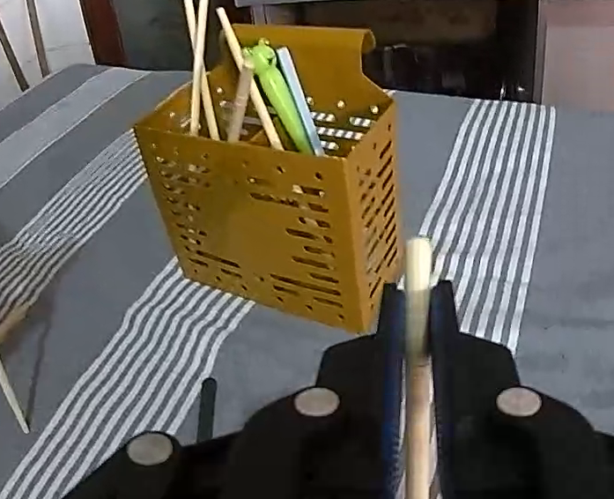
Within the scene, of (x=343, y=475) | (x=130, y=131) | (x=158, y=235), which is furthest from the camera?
(x=130, y=131)

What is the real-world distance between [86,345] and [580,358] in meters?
0.327

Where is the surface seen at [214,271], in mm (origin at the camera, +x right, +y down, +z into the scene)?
(-66, 17, 382)

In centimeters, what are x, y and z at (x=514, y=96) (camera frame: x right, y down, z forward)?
(52.7, -38.5, 127.0)

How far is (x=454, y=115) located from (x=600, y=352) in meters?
0.306

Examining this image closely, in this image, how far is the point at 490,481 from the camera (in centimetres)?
6.5

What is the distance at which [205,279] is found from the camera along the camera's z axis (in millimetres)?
393

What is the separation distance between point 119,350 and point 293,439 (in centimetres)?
31.9

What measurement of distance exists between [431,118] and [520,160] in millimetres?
113

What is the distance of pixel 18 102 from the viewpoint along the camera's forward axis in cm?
68.8

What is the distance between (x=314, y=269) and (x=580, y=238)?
0.201m

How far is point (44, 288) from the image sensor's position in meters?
0.410

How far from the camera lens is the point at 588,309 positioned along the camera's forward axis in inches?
12.40

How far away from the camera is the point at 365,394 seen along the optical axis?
8.4 centimetres

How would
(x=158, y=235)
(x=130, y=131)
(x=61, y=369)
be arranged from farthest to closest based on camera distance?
(x=130, y=131) > (x=158, y=235) > (x=61, y=369)

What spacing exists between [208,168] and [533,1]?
0.915 m

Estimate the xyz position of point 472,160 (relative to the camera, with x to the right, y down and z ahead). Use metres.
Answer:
(0.146, -0.078, 0.459)

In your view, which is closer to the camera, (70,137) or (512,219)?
(512,219)

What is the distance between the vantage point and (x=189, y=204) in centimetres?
34.8

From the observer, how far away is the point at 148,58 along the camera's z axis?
1.818 m

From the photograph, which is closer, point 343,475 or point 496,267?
point 343,475

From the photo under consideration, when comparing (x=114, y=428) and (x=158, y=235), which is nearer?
(x=114, y=428)

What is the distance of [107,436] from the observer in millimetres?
308
